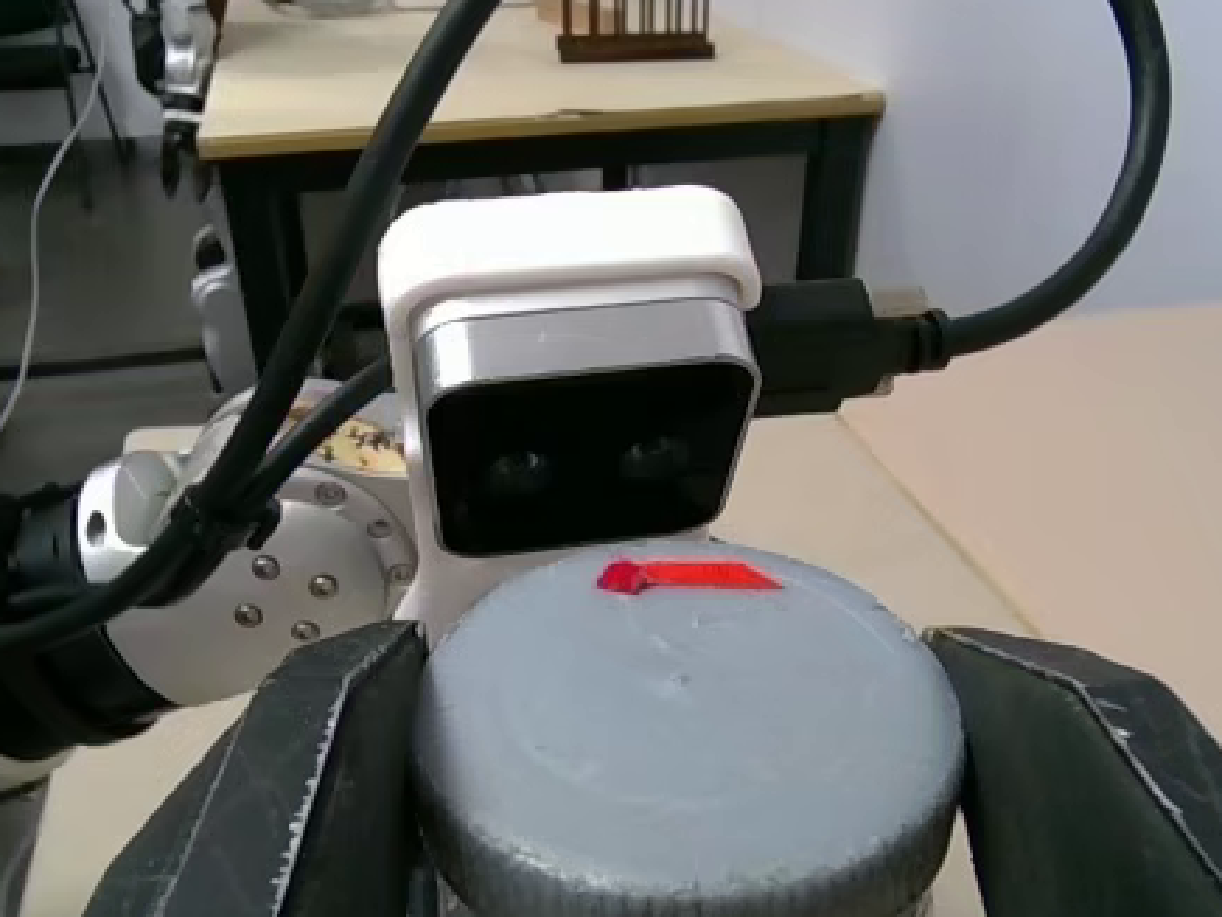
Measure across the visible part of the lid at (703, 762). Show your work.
Real size ~ 4.3 cm
Edge pixels: (419, 762), (959, 762)
Apparent size = 959 - 419 = 540 px
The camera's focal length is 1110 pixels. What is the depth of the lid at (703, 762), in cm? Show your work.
Distance from the camera = focal length * real size / apparent size = 1110 * 4.3 / 540 = 8.8 cm
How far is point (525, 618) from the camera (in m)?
0.104
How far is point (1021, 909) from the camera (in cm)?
8.6
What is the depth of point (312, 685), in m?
0.081
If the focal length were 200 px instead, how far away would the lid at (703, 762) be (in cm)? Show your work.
Distance from the camera = focal length * real size / apparent size = 200 * 4.3 / 540 = 1.6 cm
